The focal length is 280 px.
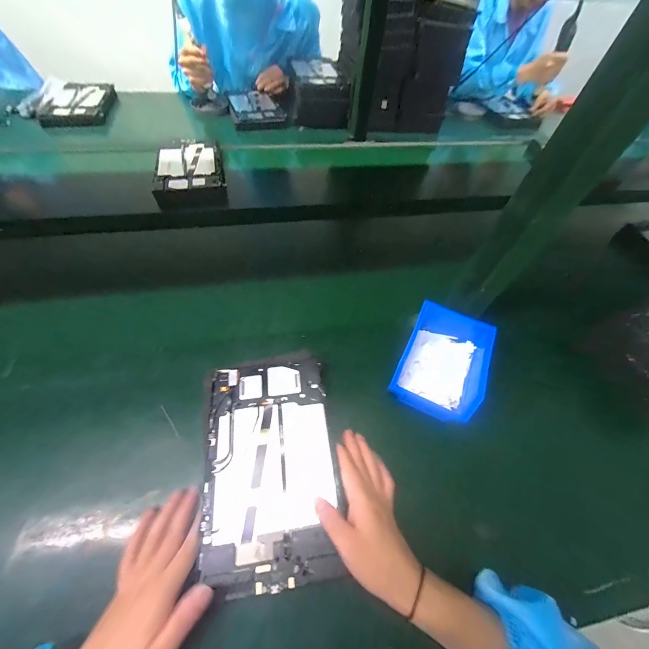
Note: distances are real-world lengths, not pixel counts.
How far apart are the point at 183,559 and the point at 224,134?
1.17 metres

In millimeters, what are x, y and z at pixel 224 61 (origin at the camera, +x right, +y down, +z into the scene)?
(-332, -869, 935)

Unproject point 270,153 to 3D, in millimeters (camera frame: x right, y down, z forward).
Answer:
(-205, -650, 1076)

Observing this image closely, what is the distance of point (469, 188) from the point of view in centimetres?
114.0

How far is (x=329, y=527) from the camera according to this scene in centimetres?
27.6

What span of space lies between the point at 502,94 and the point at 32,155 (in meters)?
1.62

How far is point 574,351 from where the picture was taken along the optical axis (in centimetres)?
46.2

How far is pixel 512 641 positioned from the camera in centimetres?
23.2

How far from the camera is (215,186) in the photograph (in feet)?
2.10

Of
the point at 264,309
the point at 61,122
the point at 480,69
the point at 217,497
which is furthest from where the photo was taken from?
the point at 480,69

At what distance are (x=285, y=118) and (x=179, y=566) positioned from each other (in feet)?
3.45

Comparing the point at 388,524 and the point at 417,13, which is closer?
the point at 388,524

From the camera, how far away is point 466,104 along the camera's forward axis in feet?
3.40

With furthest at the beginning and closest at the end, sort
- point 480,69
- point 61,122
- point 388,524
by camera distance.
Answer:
point 480,69 → point 61,122 → point 388,524

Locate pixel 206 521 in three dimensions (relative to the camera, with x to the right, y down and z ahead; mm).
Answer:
(-125, 208, 298)

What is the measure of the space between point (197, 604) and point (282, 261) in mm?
730

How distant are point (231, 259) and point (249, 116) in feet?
1.48

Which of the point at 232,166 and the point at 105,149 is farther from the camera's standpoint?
the point at 232,166

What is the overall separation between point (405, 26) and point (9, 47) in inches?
49.81

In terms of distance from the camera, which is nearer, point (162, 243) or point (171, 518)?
point (171, 518)

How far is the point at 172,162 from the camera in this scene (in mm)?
700

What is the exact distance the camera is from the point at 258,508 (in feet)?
1.01

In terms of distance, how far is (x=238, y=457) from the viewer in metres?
0.34
